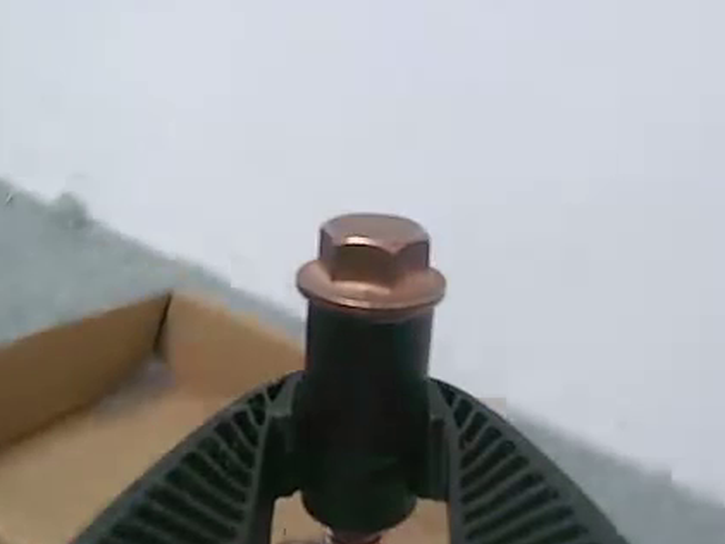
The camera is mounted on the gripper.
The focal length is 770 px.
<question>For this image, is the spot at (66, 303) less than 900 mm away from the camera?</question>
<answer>yes</answer>
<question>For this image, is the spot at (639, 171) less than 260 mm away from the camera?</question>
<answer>no</answer>
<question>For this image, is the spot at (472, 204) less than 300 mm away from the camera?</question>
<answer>no</answer>
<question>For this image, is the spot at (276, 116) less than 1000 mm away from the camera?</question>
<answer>yes</answer>
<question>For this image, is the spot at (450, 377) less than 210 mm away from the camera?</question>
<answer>no</answer>
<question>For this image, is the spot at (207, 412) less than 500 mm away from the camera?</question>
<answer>yes</answer>
